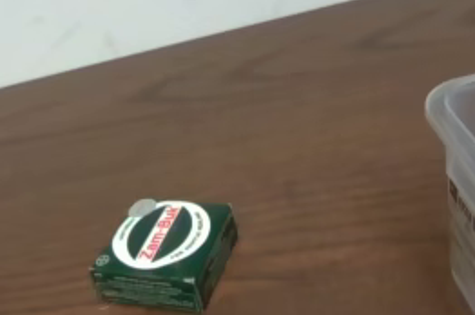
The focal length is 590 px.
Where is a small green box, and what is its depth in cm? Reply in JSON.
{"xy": [160, 263], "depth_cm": 31.1}
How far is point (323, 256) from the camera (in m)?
0.32
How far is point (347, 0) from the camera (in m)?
0.59
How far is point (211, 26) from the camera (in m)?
0.60
